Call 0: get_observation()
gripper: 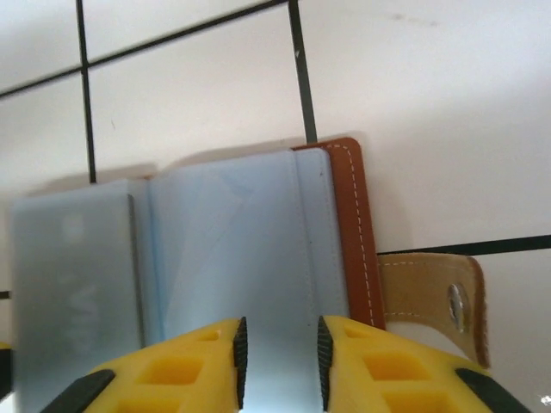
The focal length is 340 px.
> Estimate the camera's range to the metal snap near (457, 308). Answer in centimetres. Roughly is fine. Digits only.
10
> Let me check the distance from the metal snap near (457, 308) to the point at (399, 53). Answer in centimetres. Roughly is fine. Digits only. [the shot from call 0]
8
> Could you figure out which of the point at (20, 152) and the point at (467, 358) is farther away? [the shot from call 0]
point at (20, 152)
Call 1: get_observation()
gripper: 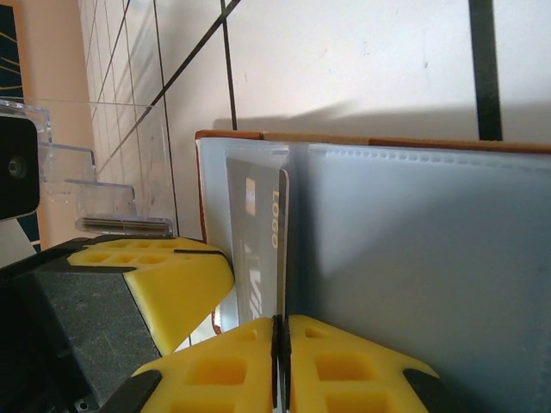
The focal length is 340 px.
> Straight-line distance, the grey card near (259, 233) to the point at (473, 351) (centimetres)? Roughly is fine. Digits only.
6
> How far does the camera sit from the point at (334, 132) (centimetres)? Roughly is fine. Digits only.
9
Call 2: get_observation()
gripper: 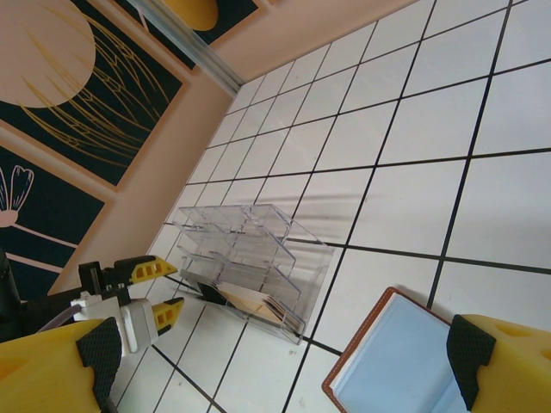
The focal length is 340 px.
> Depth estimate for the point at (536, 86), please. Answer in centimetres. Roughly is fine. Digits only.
29
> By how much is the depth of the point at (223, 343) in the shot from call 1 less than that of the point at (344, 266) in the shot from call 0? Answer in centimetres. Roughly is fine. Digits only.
4
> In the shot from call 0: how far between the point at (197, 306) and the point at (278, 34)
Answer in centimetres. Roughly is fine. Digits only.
10
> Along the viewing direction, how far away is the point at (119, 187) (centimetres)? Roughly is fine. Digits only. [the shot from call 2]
75
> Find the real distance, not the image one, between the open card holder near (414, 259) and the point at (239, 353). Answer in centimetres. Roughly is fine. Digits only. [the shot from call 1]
4
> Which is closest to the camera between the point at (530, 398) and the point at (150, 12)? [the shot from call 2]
point at (530, 398)
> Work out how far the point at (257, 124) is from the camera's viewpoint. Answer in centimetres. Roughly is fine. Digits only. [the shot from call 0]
13
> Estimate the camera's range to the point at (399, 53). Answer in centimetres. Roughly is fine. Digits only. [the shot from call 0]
11
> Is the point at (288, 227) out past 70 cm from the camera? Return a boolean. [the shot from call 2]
False
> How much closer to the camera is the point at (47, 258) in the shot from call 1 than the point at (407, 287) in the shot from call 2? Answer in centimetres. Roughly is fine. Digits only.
14
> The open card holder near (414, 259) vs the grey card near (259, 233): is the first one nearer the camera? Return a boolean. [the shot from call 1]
True
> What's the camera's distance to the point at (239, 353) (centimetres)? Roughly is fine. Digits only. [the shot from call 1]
7
